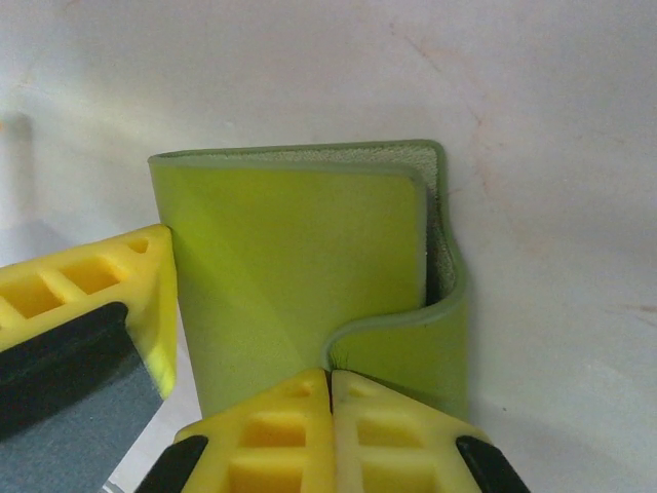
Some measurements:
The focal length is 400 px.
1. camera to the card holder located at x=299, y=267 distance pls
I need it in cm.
9.2 cm
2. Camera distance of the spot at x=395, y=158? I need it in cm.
8.3 cm
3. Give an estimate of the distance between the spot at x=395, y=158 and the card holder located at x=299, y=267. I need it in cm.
3.2 cm
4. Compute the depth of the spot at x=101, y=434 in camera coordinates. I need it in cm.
8.0 cm
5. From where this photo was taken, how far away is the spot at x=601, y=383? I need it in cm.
8.0 cm
